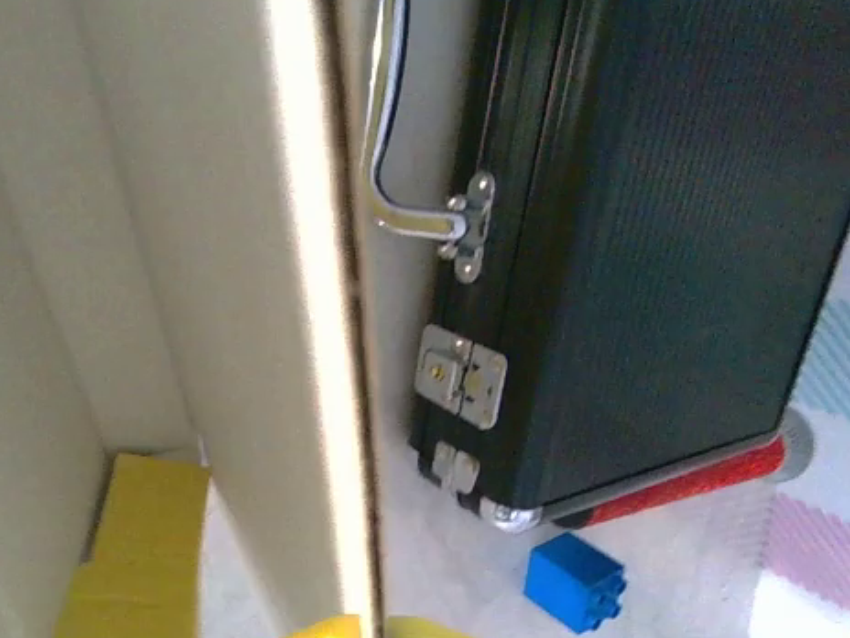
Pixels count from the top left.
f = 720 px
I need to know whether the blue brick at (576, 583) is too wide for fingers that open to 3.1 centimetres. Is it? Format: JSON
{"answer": true}
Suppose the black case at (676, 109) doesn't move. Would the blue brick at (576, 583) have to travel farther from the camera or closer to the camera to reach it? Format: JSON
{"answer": "closer"}
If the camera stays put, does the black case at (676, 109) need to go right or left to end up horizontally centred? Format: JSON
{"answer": "left"}
